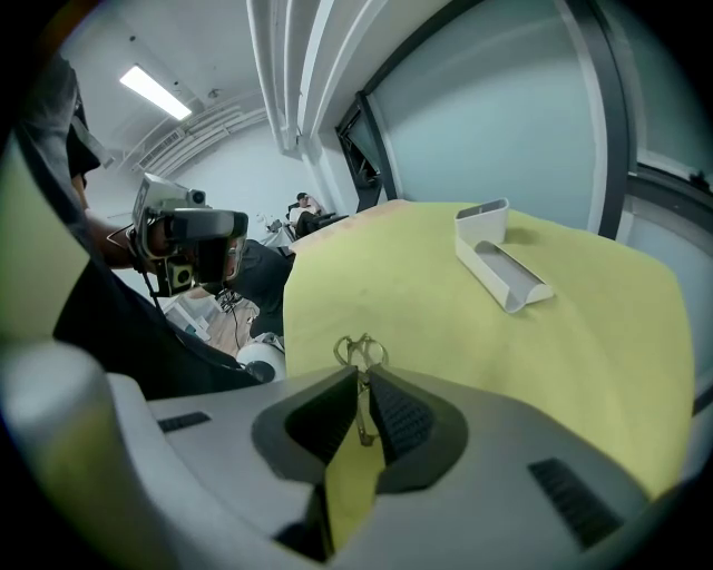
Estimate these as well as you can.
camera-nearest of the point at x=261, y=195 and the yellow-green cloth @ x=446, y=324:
the yellow-green cloth @ x=446, y=324
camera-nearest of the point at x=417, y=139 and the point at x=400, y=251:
the point at x=400, y=251
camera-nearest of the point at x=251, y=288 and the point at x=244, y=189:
the point at x=251, y=288
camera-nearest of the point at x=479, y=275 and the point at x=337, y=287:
the point at x=479, y=275
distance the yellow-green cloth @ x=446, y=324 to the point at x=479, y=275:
103 mm
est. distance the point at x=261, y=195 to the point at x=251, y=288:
2529 mm
